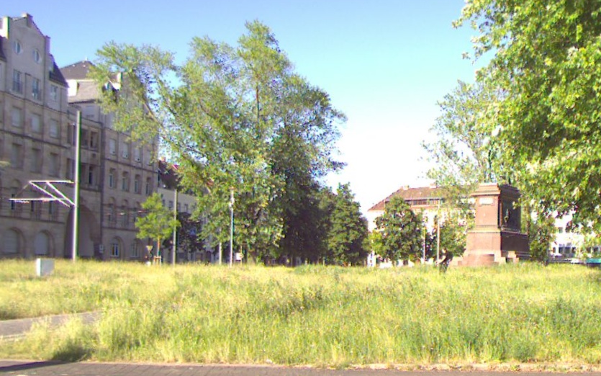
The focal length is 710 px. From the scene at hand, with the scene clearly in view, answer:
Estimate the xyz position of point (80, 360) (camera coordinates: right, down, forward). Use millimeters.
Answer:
(-2925, 2219, 9524)

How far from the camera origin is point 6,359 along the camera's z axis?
9576 mm

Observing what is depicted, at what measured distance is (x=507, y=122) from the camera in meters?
18.3

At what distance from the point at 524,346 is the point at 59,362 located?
6.41 meters

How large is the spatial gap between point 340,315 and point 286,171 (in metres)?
59.9

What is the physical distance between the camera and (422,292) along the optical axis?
15384 mm

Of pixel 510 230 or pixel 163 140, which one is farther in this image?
pixel 163 140

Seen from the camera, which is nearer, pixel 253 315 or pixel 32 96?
pixel 253 315

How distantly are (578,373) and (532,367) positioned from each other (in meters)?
0.59

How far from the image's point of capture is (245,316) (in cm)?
1130

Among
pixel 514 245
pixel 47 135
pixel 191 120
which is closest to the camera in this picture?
pixel 514 245

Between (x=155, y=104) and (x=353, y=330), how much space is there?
55.2m

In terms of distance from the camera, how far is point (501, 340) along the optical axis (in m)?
10.4

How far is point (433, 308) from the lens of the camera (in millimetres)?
12249

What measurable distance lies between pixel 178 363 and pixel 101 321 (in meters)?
2.76

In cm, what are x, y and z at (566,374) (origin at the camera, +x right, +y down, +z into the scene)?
(350, 234, 892)

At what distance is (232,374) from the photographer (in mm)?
8610

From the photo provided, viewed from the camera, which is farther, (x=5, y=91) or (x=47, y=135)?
(x=47, y=135)

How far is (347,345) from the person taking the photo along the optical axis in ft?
33.0

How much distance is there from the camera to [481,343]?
1012 cm

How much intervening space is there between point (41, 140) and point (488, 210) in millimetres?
50030

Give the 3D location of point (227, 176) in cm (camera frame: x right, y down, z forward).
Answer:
(-601, -84, 6060)

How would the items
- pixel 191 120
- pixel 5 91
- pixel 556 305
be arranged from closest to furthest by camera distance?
pixel 556 305 < pixel 191 120 < pixel 5 91
